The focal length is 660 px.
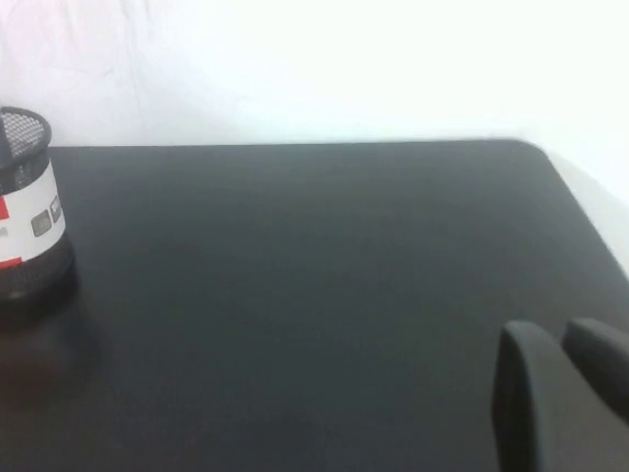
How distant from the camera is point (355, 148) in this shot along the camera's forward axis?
0.63 m

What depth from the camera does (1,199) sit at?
417mm

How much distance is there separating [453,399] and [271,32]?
354mm

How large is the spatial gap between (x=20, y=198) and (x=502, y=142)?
458 mm

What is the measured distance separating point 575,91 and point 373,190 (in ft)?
0.70

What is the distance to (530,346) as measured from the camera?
10.8 centimetres

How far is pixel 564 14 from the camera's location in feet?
1.89

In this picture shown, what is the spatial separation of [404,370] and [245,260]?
14.3cm

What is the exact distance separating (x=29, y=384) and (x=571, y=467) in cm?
35.1

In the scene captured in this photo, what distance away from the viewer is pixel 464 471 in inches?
13.66

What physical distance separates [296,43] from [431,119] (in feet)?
0.48

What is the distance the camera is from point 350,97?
61.5cm

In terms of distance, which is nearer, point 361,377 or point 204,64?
point 361,377

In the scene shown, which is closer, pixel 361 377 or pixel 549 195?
pixel 361 377

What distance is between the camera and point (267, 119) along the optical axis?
0.62m

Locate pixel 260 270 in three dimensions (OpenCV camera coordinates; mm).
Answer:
(-38, 25, 467)

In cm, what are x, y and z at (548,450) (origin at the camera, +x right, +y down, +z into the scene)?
(2.8, 2.6, 7.9)

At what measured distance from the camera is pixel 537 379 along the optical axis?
0.326 ft

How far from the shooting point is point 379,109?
622mm

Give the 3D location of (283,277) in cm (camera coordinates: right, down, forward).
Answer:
(-2.2, 2.9, 46.3)

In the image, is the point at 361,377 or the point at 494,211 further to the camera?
the point at 494,211
